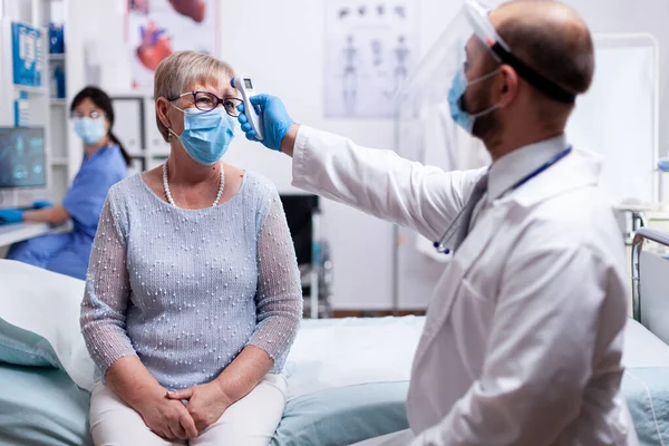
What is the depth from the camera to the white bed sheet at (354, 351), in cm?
197.7
